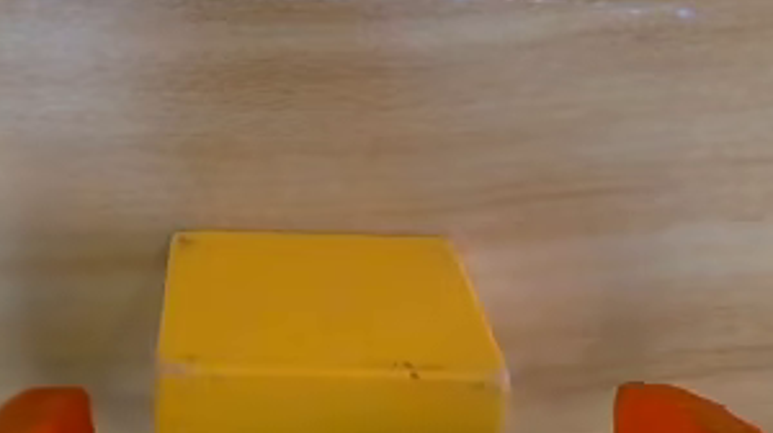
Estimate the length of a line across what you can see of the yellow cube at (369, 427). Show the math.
Physical size ≈ 3.9 cm
Endpoints: (158, 427), (498, 427)
Size in pixels = 498 - 158 = 340 px
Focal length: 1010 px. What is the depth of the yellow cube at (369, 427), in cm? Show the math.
Depth = focal length × physical size / size in pixels = 1010 × 3.9 / 340 = 11.6 cm
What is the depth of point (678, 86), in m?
0.139
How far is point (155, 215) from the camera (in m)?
0.143
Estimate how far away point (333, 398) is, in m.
0.115
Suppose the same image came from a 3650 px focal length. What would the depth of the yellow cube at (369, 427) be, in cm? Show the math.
Depth = focal length × physical size / size in pixels = 3650 × 3.9 / 340 = 41.9 cm
